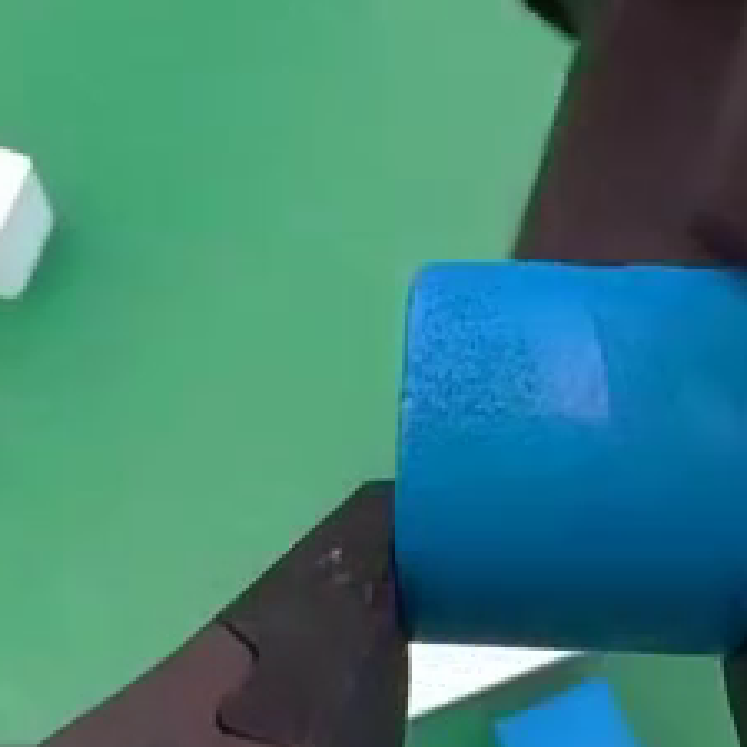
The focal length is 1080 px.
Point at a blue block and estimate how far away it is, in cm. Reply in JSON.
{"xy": [582, 453], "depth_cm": 8.5}
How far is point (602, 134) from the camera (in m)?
0.122
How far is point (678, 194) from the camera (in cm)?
12.1
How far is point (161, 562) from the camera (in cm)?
27.3
